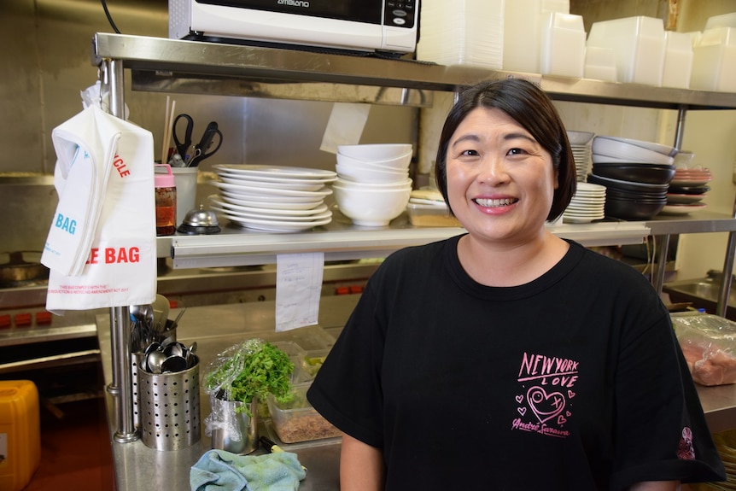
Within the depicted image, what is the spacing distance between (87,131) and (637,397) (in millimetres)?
1261

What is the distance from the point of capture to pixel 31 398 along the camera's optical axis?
109 inches

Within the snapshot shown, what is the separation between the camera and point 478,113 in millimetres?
1186

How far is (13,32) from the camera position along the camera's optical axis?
10.2ft

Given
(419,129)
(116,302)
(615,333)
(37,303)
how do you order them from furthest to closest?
1. (419,129)
2. (37,303)
3. (116,302)
4. (615,333)

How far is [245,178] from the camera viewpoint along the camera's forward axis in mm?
1582

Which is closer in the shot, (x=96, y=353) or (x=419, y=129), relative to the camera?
(x=96, y=353)

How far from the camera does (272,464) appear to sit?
1.41 metres

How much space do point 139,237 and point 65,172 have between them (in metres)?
0.23

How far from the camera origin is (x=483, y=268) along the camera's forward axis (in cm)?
123

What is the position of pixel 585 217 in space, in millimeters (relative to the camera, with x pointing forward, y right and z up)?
(2080, 768, 100)

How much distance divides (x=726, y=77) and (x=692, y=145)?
147cm

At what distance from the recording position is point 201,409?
173 cm

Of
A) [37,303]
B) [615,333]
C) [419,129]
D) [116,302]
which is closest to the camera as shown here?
[615,333]

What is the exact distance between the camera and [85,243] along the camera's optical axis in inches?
51.0

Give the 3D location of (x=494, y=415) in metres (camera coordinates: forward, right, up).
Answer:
(1.15, 0.25, -0.33)

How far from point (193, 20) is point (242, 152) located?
2335 millimetres

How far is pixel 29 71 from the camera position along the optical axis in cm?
318

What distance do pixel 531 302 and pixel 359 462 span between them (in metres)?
0.53

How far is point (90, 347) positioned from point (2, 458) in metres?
0.72

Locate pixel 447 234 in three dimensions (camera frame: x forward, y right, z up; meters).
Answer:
(1.86, 0.25, 0.04)

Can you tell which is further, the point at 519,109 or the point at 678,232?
the point at 678,232

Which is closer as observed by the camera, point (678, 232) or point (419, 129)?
point (678, 232)
